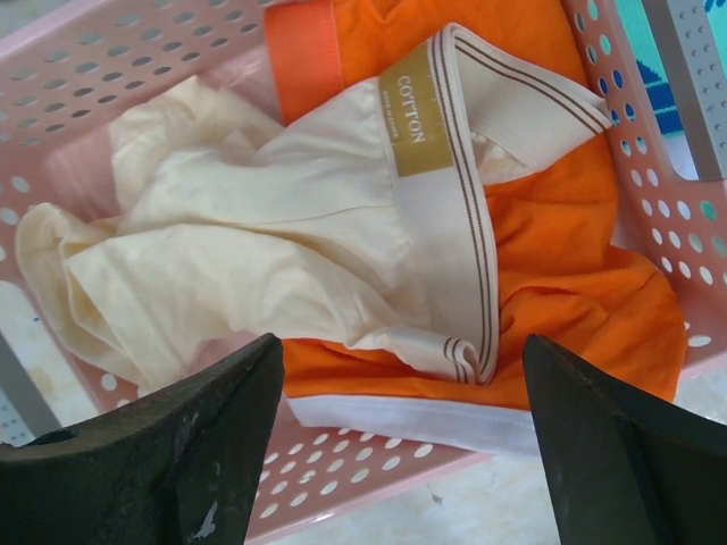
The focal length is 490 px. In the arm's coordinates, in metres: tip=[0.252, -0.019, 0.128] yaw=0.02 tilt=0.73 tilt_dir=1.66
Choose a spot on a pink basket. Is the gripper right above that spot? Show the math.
Pink basket: at (31, 99)
Going straight down, the gripper lands at: (418, 297)
Gap right in the picture ≈ -0.157 m
Gap up in the picture ≈ 0.083 m
Picture right, in the arm's axes = (cos(yaw), sin(yaw)) = (cos(0.02), sin(0.02)) = (1.000, 0.020)
Picture up, in the arm's axes = (-sin(yaw), cos(yaw)) = (-0.020, 1.000)
Move = gap right · picture right + gap up · picture up = -0.157 · (1.000, 0.020) + 0.083 · (-0.020, 1.000) = (-0.159, 0.080) m
Goal = tip + move = (0.252, -0.019) + (-0.159, 0.080) = (0.093, 0.061) m
Length of the move = √((-0.159)² + 0.080²) = 0.178 m
Lined up (within 0.02 m)? 0.178 ≥ 0.02, so no
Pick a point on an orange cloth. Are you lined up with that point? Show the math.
Orange cloth: at (586, 295)
Going straight down, the gripper lands at: (418, 297)
Gap right in the picture ≈ 0.070 m
Gap up in the picture ≈ 0.005 m
Picture right, in the arm's axes = (cos(yaw), sin(yaw)) = (cos(0.02), sin(0.02)) = (1.000, 0.020)
Picture up, in the arm's axes = (-sin(yaw), cos(yaw)) = (-0.020, 1.000)
Move = gap right · picture right + gap up · picture up = 0.070 · (1.000, 0.020) + 0.005 · (-0.020, 1.000) = (0.070, 0.006) m
Goal = tip + move = (0.252, -0.019) + (0.070, 0.006) = (0.322, -0.013) m
Length of the move = √(0.070² + 0.006²) = 0.070 m
Lined up (within 0.02 m)? 0.070 ≥ 0.02, so no
